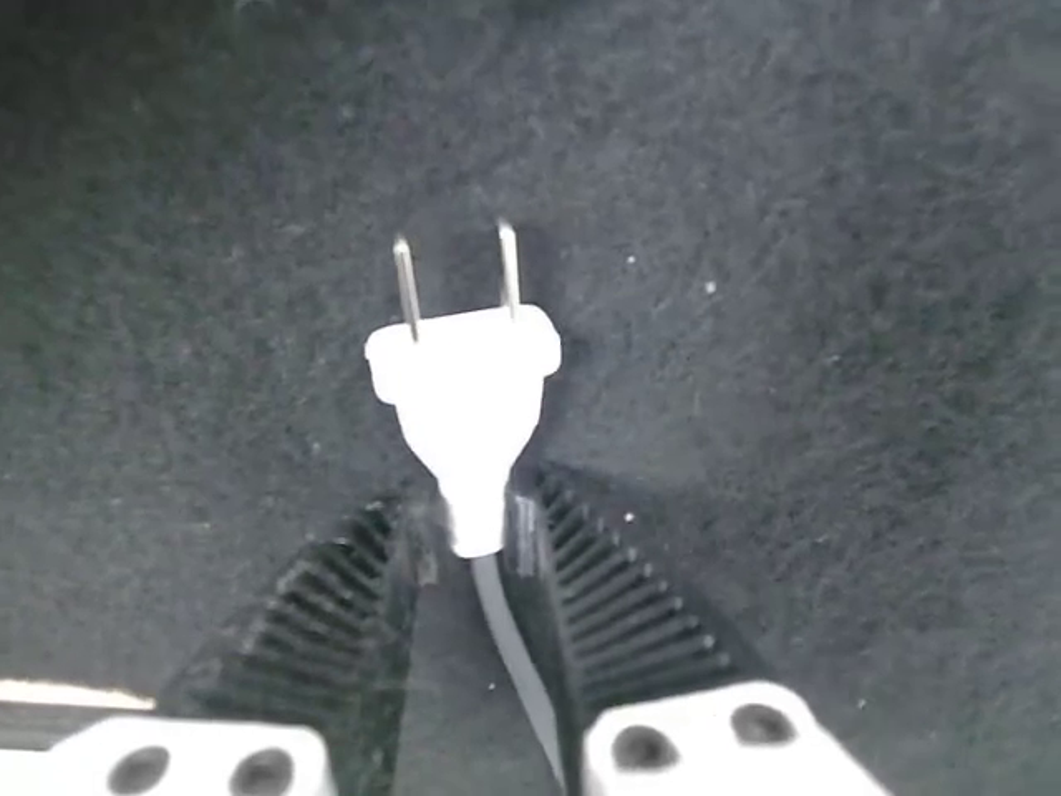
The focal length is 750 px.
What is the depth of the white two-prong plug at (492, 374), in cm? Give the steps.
Physical span ≈ 2.6 cm
Opposite edges: (397, 417), (561, 345)
Span in pixels = √((561 - 397)² + (417 - 345)²) = 179 px
Distance = focal length × physical span / span in pixels = 750 × 2.6 / 179 = 10.9 cm
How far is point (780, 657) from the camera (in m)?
0.134
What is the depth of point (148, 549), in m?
0.124
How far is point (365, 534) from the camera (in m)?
0.104
